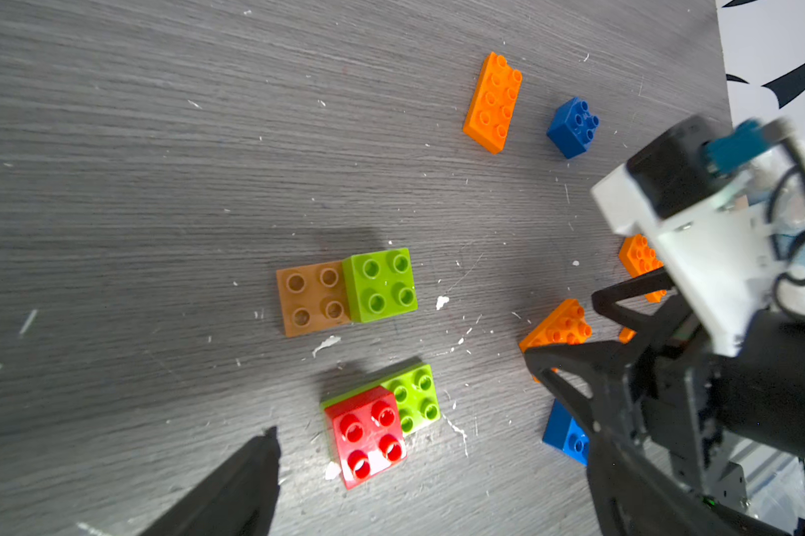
<question>does the gripper's pointing line pass within 1 cm of the lime green square studded brick at column 378, row 274
a: Yes
b: No</question>
<answer>b</answer>
<question>Is the orange brick at column 497, row 85 positioned to the left or right of the gripper in this frame?
a: left
b: right</question>
<answer>b</answer>
<question>How far forward of the tool tip is the lime green square studded brick at column 378, row 274, along the tool axis?
a: 3.9 cm
b: 8.3 cm
c: 0.9 cm
d: 1.9 cm</question>
<answer>b</answer>
<question>What is the up/down distance the TCP must travel in the tool frame to align with the orange brick at column 497, row 85?
a: down 8.9 cm
b: up 8.9 cm</question>
<answer>b</answer>
